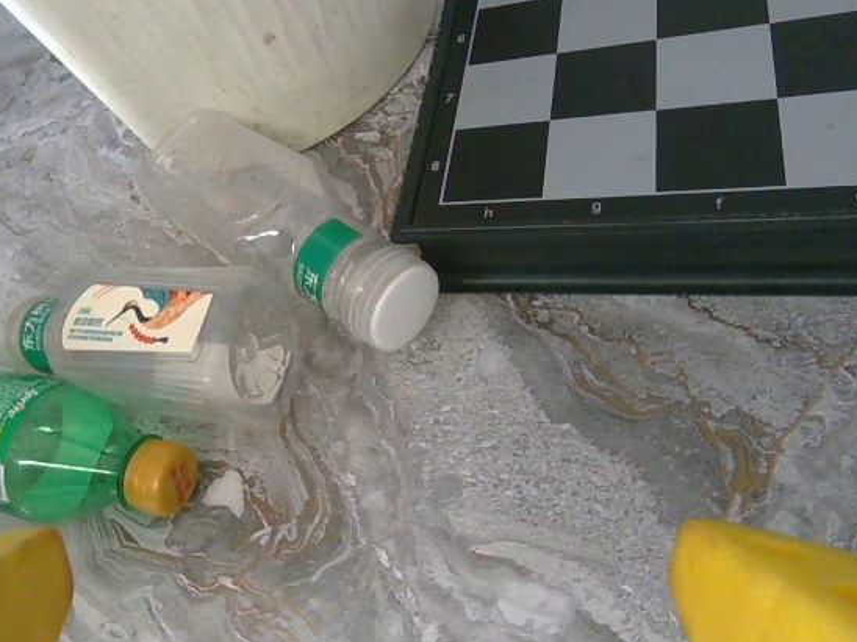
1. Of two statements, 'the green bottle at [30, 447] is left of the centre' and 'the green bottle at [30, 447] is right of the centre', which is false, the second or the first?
the second
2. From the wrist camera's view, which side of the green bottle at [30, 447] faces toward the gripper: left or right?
right
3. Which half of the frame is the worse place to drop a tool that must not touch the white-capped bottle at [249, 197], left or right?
left
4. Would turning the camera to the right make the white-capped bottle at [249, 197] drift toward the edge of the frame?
yes
